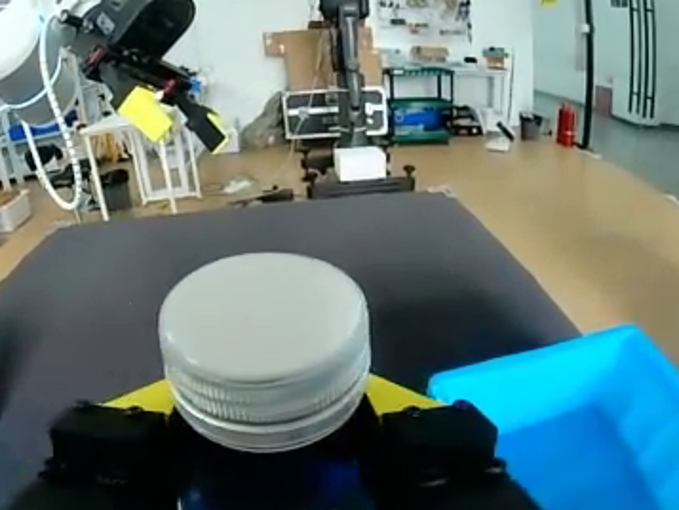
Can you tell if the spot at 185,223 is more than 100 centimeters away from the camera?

No.

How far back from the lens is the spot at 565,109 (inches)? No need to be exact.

141 inches.

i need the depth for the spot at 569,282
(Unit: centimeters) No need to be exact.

172 centimeters.

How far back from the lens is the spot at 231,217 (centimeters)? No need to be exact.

58 centimeters.

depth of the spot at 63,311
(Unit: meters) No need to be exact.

0.37 meters.

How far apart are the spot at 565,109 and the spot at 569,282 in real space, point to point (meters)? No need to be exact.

2.81 meters.

